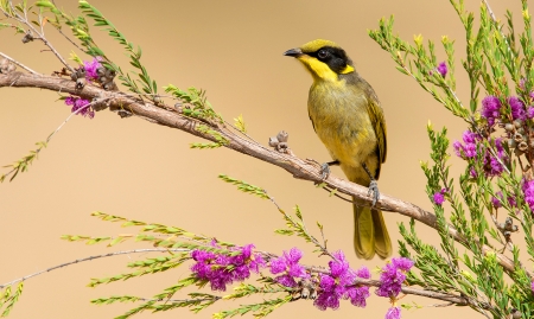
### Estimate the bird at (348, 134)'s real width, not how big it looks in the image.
approx. 45 millimetres

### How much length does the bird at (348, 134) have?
approx. 160 millimetres

